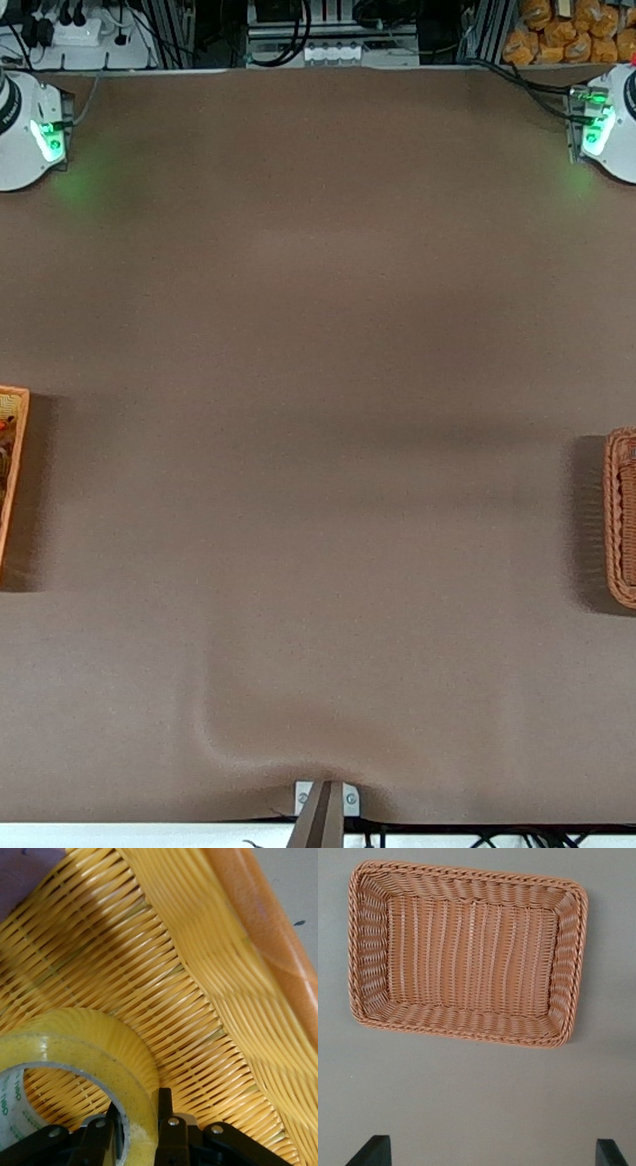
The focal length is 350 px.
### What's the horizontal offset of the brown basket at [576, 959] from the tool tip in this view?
9.7 centimeters right

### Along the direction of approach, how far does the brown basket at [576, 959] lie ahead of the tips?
35.3 centimeters

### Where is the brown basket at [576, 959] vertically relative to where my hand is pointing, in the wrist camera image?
12.8 centimeters up

